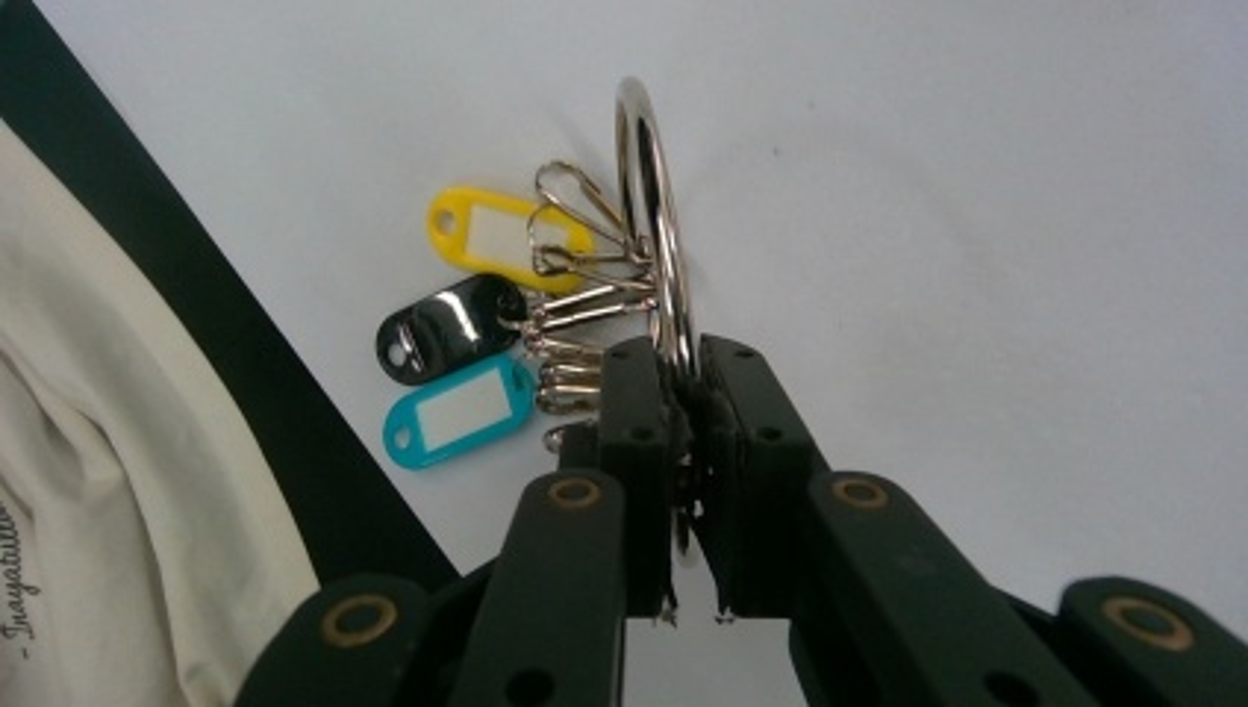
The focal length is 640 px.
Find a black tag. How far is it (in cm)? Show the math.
Location: (445, 331)
Edges: (436, 294), (467, 367)
Size in the image = sqrt((467 - 436)^2 + (367 - 294)^2) = 79 px
Physical size ≈ 2.2 cm
Depth = focal length * physical size / size in the image = 640 * 2.2 / 79 = 17.8 cm
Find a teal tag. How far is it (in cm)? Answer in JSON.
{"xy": [457, 413], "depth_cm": 17.7}
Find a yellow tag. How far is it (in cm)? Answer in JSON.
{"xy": [490, 240], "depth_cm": 17.4}
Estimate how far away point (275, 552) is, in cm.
27.0
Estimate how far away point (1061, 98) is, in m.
0.146
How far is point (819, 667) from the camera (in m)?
0.068
